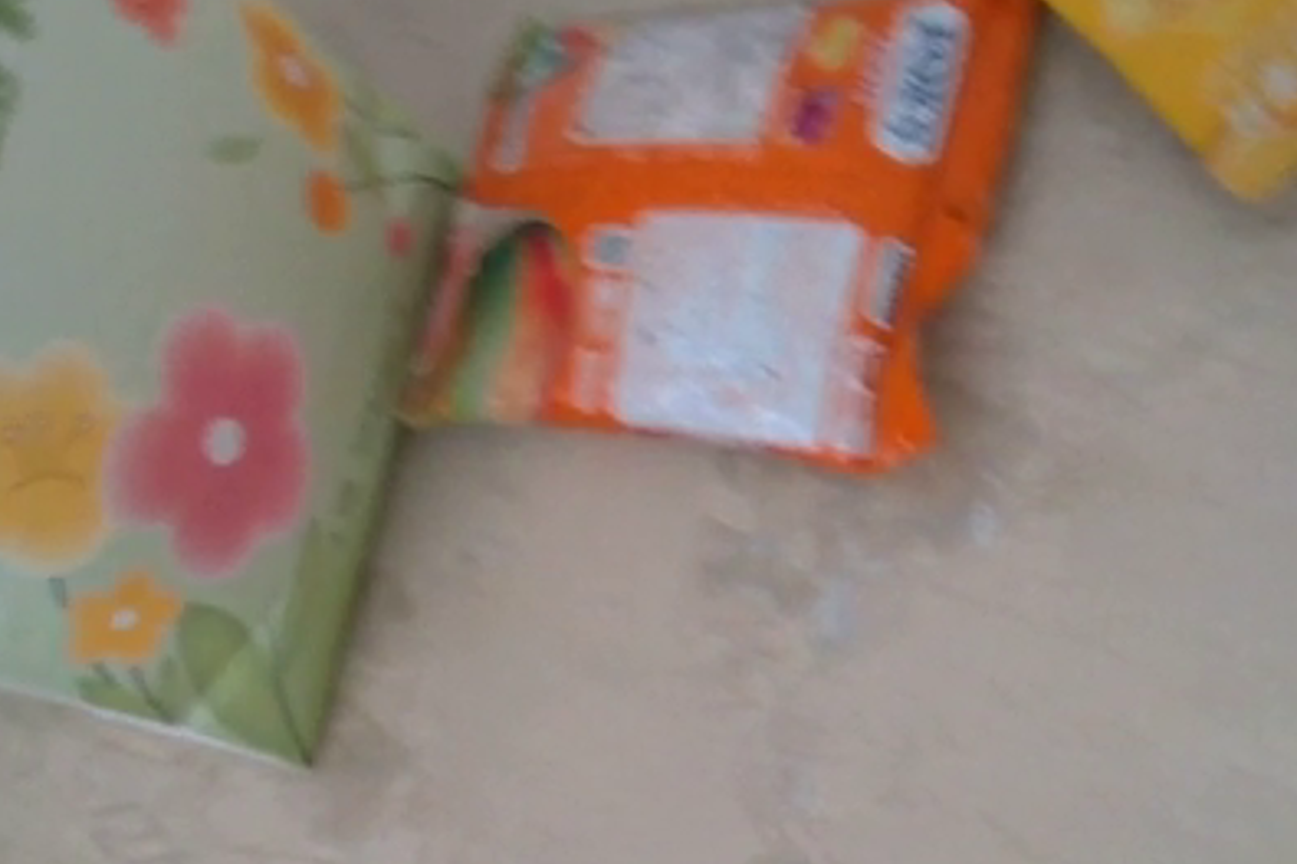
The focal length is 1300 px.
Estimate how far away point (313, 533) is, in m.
0.37
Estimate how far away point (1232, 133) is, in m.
0.29
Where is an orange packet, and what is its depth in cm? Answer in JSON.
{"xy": [724, 205], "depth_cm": 34.0}
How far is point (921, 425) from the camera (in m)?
0.31
